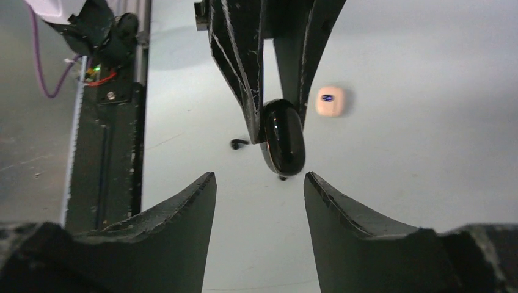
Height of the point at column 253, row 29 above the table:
0.318m
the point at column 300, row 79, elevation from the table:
0.285m
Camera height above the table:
0.434m
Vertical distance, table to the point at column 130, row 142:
0.000m
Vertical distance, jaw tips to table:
0.286m
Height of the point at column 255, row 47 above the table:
0.309m
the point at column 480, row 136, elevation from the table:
0.000m
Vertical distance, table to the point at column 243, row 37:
0.316m
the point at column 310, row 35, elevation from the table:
0.305m
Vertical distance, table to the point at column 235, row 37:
0.317m
